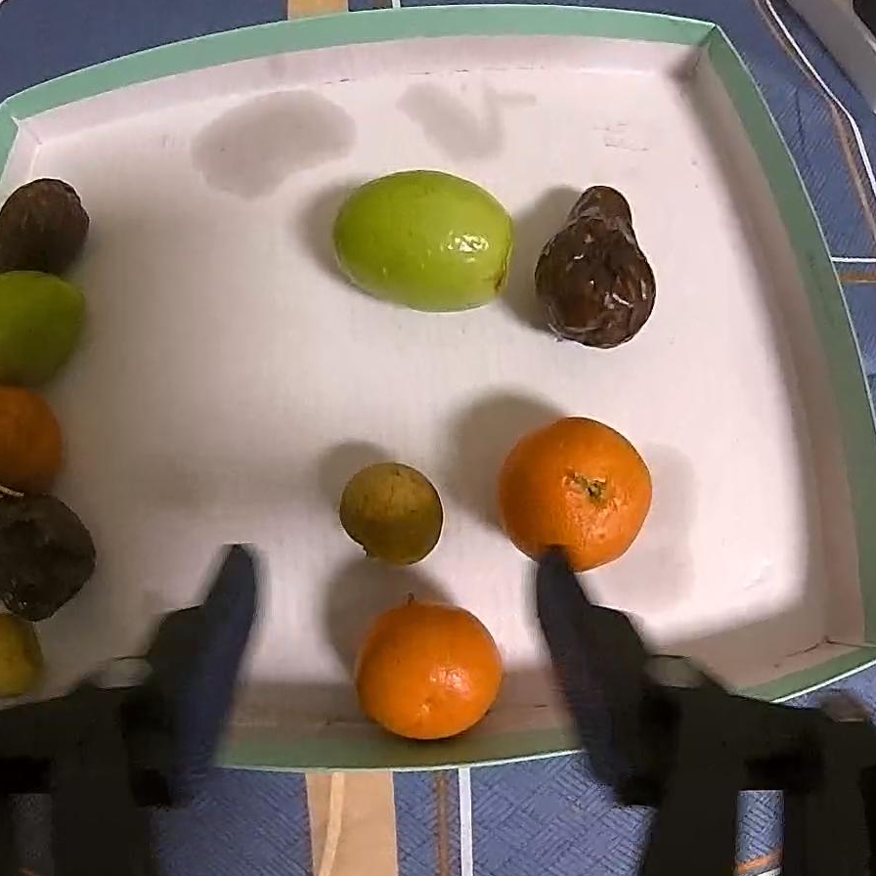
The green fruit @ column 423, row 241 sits 5.9 inches from the camera.
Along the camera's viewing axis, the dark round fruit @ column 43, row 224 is 6.6 inches out.
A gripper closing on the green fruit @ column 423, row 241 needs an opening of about 1.9 inches.
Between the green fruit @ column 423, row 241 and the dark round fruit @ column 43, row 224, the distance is 5.0 inches.
